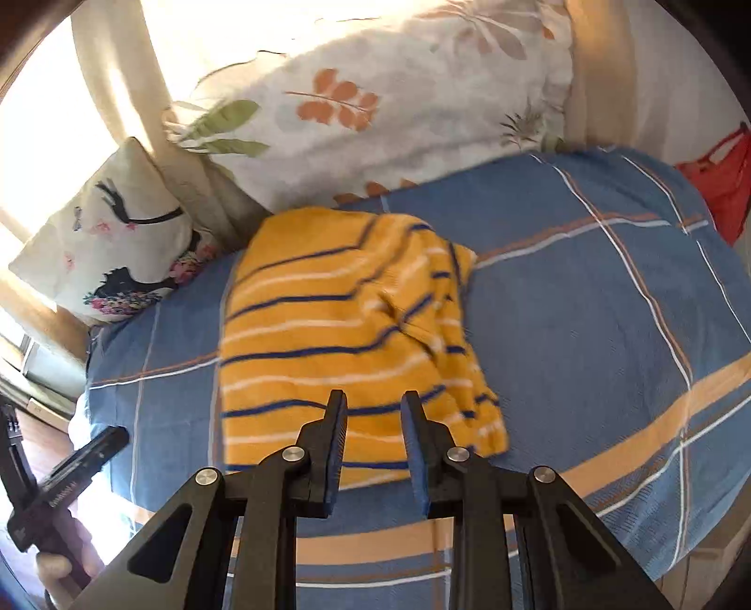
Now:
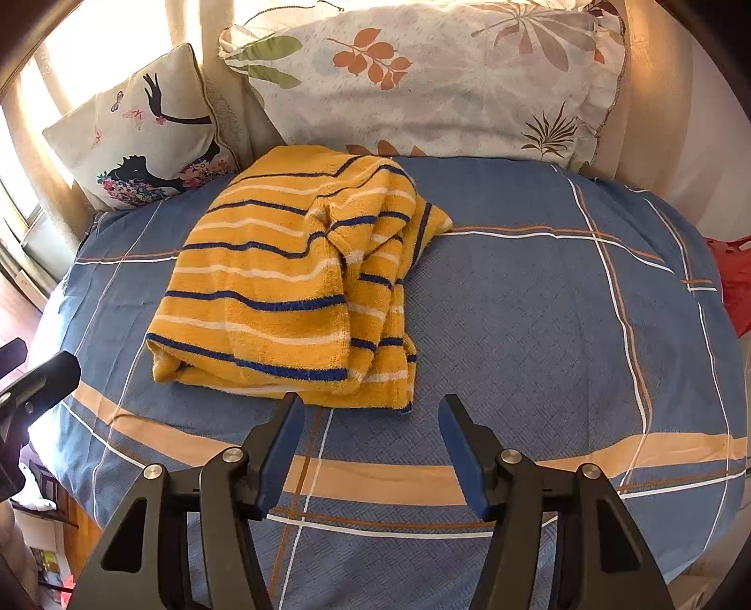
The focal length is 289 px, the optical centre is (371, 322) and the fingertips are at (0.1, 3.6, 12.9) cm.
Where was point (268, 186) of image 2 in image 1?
[292, 276]
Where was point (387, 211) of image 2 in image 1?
[431, 276]
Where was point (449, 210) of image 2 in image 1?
[468, 243]
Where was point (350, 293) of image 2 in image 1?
[442, 375]
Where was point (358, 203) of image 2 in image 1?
[413, 282]
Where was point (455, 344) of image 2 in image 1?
[522, 380]
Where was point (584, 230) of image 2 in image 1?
[587, 217]
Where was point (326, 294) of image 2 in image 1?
[427, 389]
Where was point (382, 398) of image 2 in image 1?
[486, 450]
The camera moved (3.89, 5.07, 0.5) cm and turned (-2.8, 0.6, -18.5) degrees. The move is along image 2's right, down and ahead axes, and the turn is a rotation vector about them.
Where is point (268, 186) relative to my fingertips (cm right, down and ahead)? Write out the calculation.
Match in image 1: (292, 276)
Lens distortion: too large to triangulate
Estimated depth ~ 21.6 cm
Right of the camera ~ -8.8 cm
Down from the camera ~ -11.6 cm
Offset = (right, down, depth) - fingertips = (-8.8, -11.6, 21.6) - (0.1, 3.6, 12.9) = (-8.9, -15.2, 8.7) cm
Between the fingers? no
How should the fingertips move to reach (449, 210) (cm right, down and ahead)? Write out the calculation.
Match in image 1: (468, 243)
Lens distortion: too large to triangulate
Estimated depth ~ 26.5 cm
Right of the camera ~ 7.8 cm
Down from the camera ~ -11.2 cm
Offset = (right, down, depth) - fingertips = (7.8, -11.2, 26.5) - (0.1, 3.6, 12.9) = (7.7, -14.8, 13.6) cm
Between the fingers? no
